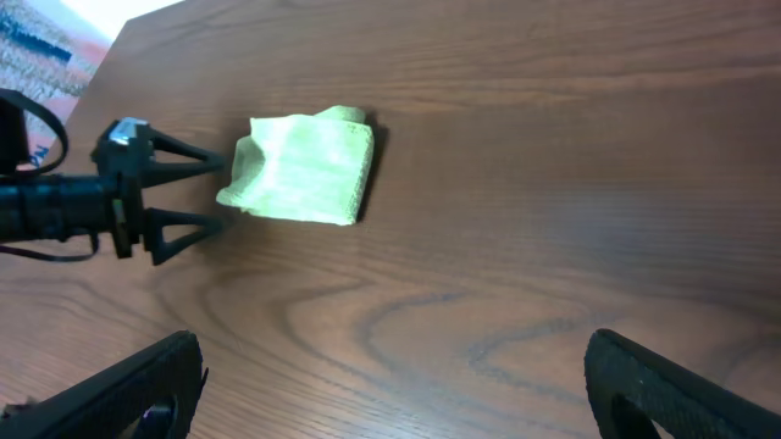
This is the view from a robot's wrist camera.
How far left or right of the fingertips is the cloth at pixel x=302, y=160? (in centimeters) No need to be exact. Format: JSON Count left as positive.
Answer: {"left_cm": 9}
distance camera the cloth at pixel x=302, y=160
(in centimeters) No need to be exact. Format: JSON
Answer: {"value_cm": 41}
